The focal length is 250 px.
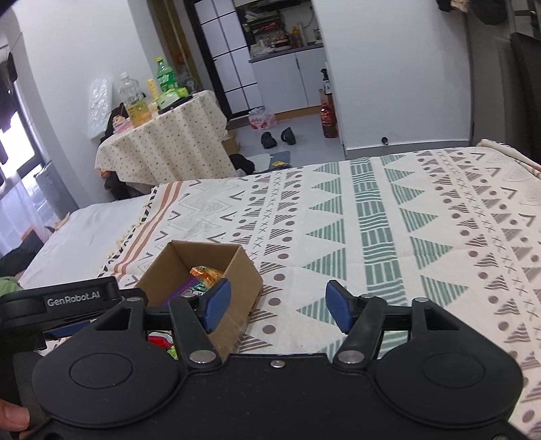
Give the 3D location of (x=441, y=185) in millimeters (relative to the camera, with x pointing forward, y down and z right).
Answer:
(457, -78, 351)

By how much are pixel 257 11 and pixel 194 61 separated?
107.3cm

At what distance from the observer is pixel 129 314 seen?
0.077 metres

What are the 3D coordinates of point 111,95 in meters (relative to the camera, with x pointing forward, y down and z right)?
(1.376, -0.924, -1.213)

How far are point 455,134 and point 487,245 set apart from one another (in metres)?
1.452

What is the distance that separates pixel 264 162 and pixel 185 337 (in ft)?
6.189

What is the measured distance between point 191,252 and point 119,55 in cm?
181.1

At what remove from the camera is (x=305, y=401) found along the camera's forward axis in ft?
0.139

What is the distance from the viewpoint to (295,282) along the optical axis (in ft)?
1.262

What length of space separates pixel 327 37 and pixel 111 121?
1.464 metres

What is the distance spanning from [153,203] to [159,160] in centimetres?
19.5

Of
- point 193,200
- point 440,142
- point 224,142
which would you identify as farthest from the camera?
point 224,142

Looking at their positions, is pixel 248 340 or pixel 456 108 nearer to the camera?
pixel 248 340

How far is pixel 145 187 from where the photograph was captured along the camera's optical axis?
1287mm

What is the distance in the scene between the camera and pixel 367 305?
0.282 ft

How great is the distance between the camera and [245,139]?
2435mm

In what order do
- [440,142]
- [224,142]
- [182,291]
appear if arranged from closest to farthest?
[182,291] → [440,142] → [224,142]

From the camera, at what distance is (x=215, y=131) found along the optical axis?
101.8cm

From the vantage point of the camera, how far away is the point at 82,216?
36.63 inches

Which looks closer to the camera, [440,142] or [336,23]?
[336,23]

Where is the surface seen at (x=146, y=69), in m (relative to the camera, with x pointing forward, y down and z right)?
(1.335, -1.052, -0.903)

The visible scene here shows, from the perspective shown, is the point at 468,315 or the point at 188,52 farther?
the point at 188,52

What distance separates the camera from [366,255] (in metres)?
0.390
